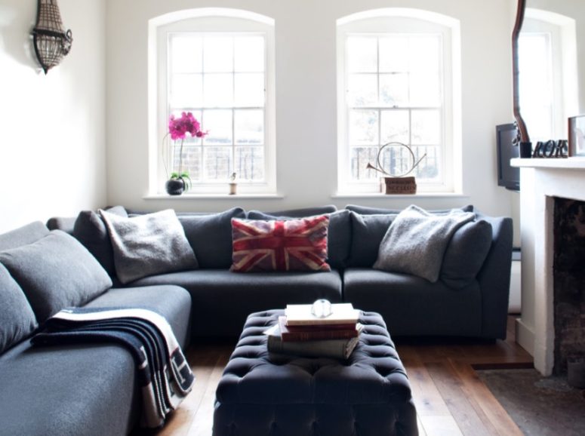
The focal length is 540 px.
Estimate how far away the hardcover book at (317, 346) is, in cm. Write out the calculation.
Edge pixels: (265, 334), (355, 348)
Real span ≈ 35.0 cm
Span in pixels = √((355 − 265)² + (348 − 334)²) = 91 px
Depth = focal length × real span / span in pixels = 540 × 35.0 / 91 = 207.7 cm
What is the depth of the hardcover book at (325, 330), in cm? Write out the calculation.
Edge pixels: (280, 328), (359, 334)
Real span ≈ 30.6 cm
Span in pixels = √((359 − 280)² + (334 − 328)²) = 79 px
Depth = focal length × real span / span in pixels = 540 × 30.6 / 79 = 209.2 cm
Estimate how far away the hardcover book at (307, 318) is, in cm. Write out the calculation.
Edge pixels: (284, 315), (359, 313)
Real span ≈ 28.7 cm
Span in pixels = √((359 − 284)² + (315 − 313)²) = 75 px
Depth = focal length × real span / span in pixels = 540 × 28.7 / 75 = 206.6 cm
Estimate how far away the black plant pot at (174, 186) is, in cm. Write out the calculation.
Edge pixels: (165, 187), (185, 187)
Real span ≈ 16.3 cm
Span in pixels = 185 − 165 = 20 px
Depth = focal length × real span / span in pixels = 540 × 16.3 / 20 = 440.1 cm
